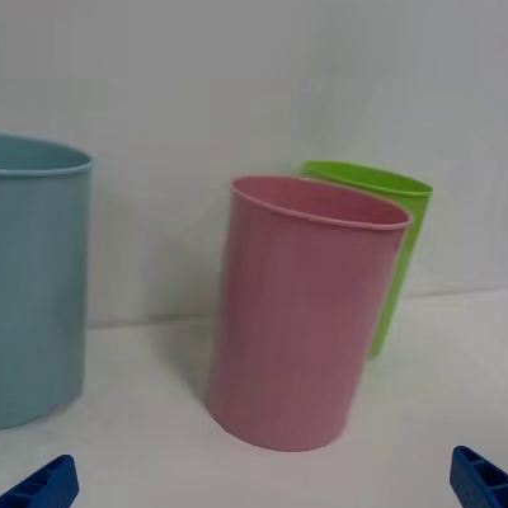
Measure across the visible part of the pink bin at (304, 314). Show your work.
Real size ≈ 27.1 cm
Opposite edges: (294, 451), (324, 180)
Apparent size = √((324 - 294)² + (451 - 180)²) = 273 px
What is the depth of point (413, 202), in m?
0.557
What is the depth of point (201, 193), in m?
0.596
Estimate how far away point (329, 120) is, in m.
0.631
